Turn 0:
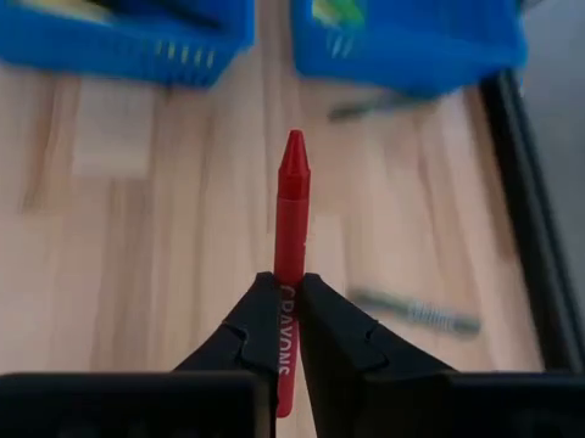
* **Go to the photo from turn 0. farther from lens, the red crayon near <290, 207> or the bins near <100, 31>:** The bins
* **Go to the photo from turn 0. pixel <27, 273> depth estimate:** 185 millimetres
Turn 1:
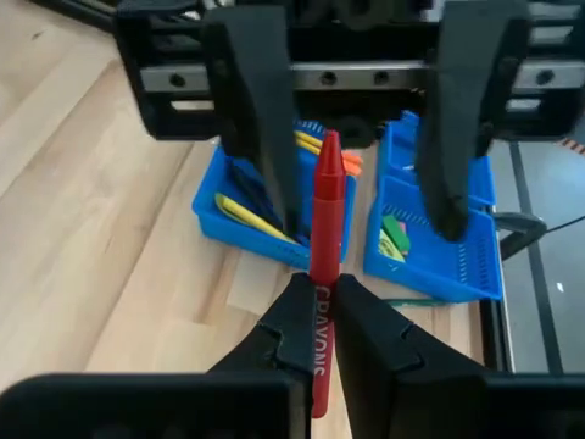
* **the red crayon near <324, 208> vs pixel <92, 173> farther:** Pixel <92, 173>
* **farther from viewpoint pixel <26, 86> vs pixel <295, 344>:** Pixel <26, 86>
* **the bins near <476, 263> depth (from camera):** 472 millimetres
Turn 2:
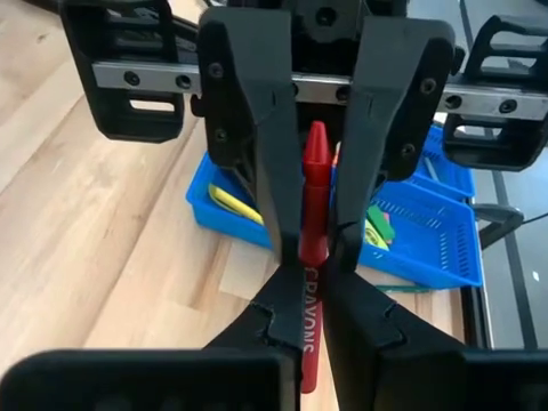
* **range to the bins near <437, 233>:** 498 millimetres
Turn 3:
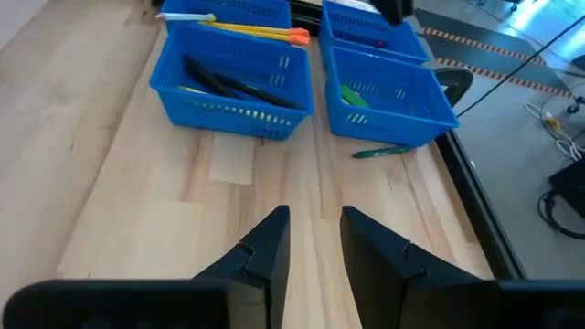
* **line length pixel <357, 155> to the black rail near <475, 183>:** 147 millimetres
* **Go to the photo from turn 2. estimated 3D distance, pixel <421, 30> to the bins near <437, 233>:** 430 millimetres
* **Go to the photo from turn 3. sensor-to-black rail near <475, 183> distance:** 354 millimetres
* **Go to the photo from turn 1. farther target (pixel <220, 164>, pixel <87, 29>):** Pixel <87, 29>
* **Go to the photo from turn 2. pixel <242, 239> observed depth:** 408 millimetres
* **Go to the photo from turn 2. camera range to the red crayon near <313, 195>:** 103 millimetres
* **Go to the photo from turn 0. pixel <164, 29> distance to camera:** 189 millimetres
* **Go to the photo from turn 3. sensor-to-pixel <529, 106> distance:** 2387 millimetres
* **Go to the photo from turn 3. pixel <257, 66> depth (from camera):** 367 millimetres
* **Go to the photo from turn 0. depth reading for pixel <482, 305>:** 269 millimetres
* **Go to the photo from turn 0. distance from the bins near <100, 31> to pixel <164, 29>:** 31 millimetres
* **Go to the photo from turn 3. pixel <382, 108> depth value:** 416 millimetres
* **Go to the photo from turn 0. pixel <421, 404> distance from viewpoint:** 46 millimetres
